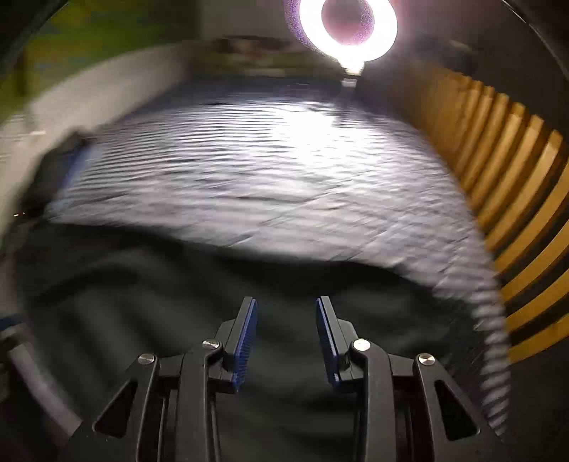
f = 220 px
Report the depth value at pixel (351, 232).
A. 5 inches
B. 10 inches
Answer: B.
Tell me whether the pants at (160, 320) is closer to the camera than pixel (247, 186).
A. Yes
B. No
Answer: A.
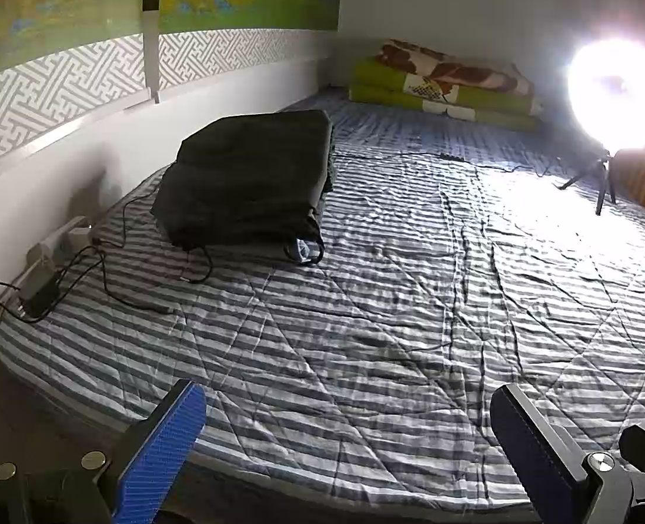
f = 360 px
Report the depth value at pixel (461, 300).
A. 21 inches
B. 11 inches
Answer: A.
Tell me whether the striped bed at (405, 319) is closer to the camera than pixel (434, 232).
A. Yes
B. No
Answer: A.
